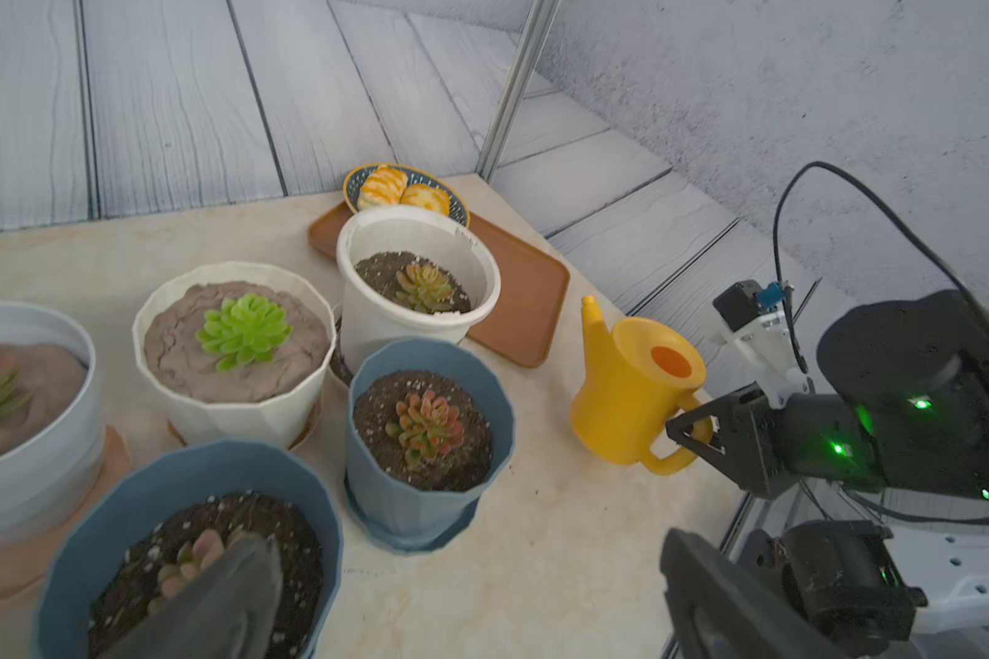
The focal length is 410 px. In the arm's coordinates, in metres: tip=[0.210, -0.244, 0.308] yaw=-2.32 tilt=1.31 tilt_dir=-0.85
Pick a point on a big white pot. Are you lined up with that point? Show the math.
Big white pot: pixel (389, 328)
Where the gripper would land if it went straight down: below the image
Error right in the image ≈ -0.001 m
Error up in the image ≈ 0.233 m
Image right, in the arm's axes = (cos(yaw), sin(yaw)) = (cos(-2.32), sin(-2.32)) = (-0.681, -0.732)
Image up, in the arm's axes = (-sin(yaw), cos(yaw)) = (0.732, -0.681)
Move = error right × image right + error up × image up = -0.001 × (-0.681, -0.732) + 0.233 × (0.732, -0.681) = (0.171, -0.158) m
New position = tip + move = (0.210, -0.244) + (0.171, -0.158) = (0.381, -0.402) m
Distance to move = √(0.171² + (-0.158)²) = 0.233 m
Lined up (within 0.02 m)? 0.233 ≥ 0.02, so no
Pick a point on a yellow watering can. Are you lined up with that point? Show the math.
Yellow watering can: pixel (620, 404)
Where the gripper would land if it went straight down: below the image
Error right in the image ≈ 0.226 m
Error up in the image ≈ 0.199 m
Image right, in the arm's axes = (cos(yaw), sin(yaw)) = (cos(-2.32), sin(-2.32)) = (-0.681, -0.732)
Image up, in the arm's axes = (-sin(yaw), cos(yaw)) = (0.732, -0.681)
Move = error right × image right + error up × image up = 0.226 × (-0.681, -0.732) + 0.199 × (0.732, -0.681) = (-0.008, -0.301) m
New position = tip + move = (0.210, -0.244) + (-0.008, -0.301) = (0.202, -0.545) m
Distance to move = √((-0.008)² + (-0.301)²) = 0.301 m
Lined up (within 0.02 m)? 0.301 ≥ 0.02, so no
